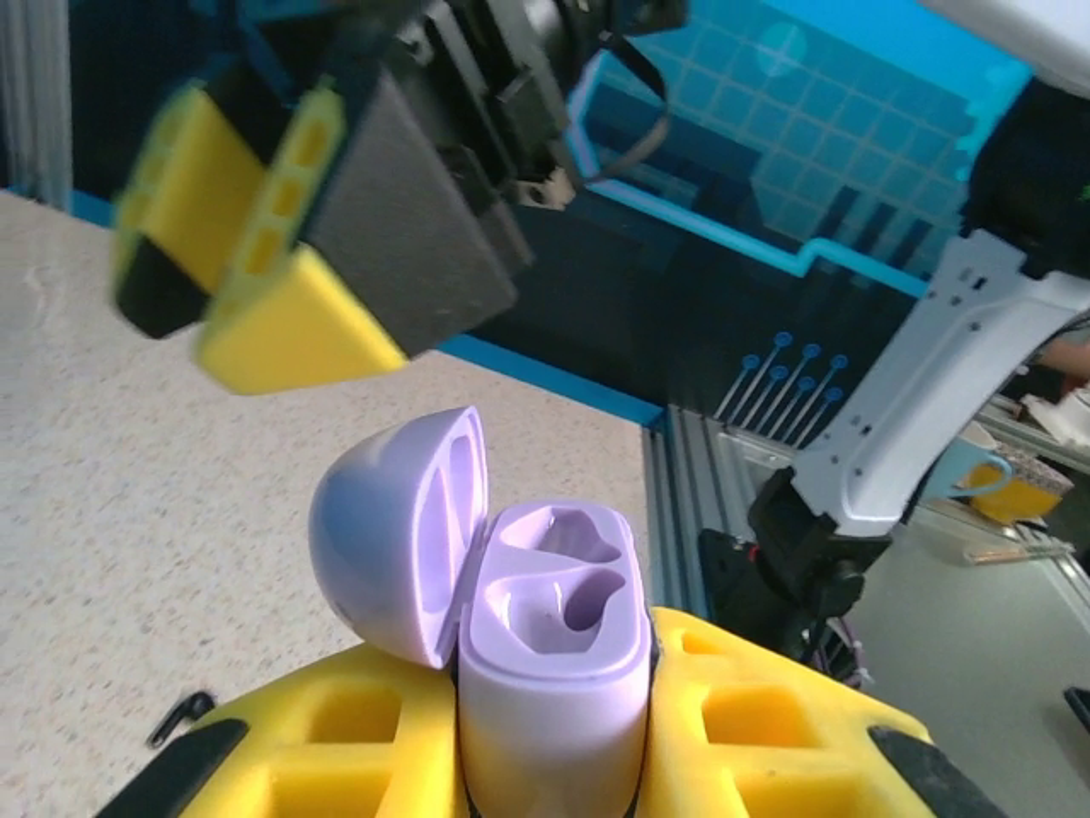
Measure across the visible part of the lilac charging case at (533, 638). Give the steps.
True span ~ 4.7 cm
Edge pixels: (383, 432), (637, 782)
Span in pixels = sqrt((637 - 383)**2 + (782 - 432)**2) = 432 px
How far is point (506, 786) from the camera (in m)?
0.066
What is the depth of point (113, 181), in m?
0.711
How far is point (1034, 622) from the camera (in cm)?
70.9
